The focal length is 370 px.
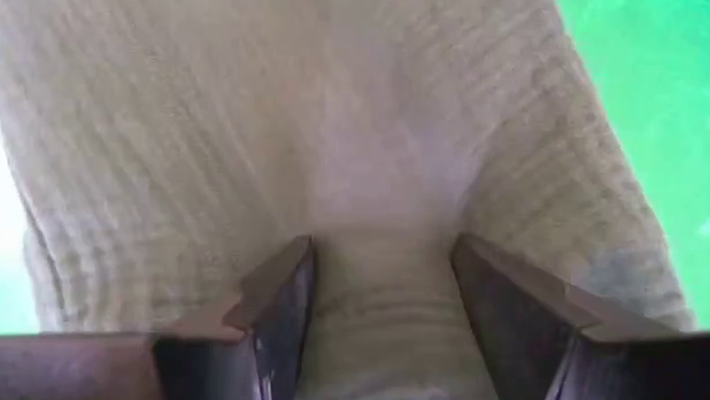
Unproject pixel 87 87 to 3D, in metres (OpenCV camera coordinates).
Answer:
(-0.087, -0.037, 0.120)

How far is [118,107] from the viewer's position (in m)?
0.12

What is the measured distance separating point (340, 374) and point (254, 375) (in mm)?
44

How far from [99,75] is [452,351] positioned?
0.451 feet

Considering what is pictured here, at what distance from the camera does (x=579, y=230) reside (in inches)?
4.19

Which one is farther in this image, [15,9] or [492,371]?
[15,9]

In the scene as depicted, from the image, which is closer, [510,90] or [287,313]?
[287,313]

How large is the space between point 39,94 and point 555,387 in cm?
16.3

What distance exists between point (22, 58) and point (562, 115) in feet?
0.57

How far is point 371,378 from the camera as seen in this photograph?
0.317 feet

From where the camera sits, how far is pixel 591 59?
120mm

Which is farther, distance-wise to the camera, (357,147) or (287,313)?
(357,147)

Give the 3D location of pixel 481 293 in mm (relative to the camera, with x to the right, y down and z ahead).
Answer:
(31, 23, 92)

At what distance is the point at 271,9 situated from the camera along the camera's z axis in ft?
0.39

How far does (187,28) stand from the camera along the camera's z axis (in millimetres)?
120

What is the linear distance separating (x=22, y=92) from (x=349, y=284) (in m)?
0.12

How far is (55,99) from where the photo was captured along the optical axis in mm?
119

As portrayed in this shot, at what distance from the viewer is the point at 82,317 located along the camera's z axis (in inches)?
4.29

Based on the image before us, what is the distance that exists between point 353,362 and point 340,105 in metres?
0.07

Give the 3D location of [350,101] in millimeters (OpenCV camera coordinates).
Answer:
(-1, -31, 116)

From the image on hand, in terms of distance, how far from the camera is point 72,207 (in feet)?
0.37
